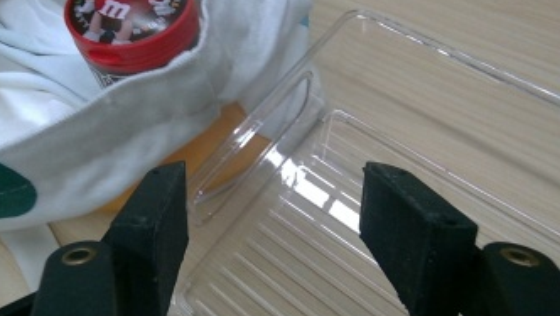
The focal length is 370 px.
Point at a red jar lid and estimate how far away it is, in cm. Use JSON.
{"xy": [132, 10], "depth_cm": 17.3}
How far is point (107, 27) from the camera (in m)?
0.170
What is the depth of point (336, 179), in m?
0.215
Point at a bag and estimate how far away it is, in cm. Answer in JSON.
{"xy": [19, 146], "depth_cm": 11.2}
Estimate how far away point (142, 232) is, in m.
0.070
